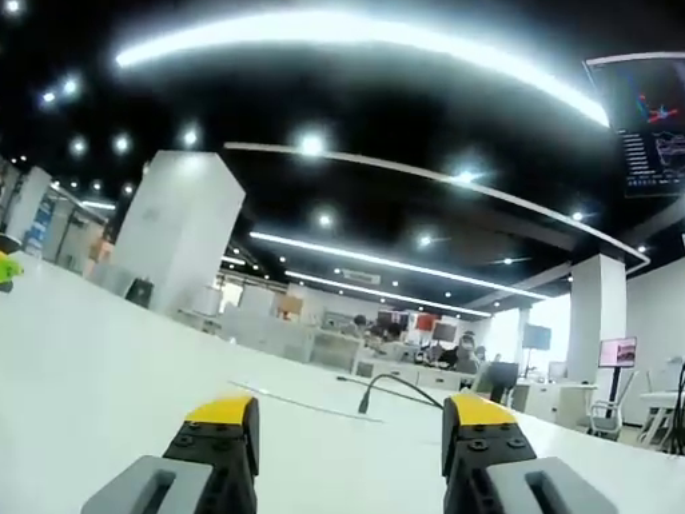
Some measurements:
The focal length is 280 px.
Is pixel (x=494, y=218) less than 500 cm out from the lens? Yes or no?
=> yes
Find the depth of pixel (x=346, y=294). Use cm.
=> 574.5 cm
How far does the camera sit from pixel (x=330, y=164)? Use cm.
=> 338.5 cm
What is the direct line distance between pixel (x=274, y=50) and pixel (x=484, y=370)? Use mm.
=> 3291 mm
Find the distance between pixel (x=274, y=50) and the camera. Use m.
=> 1.903 m
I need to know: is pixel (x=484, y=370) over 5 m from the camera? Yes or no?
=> no
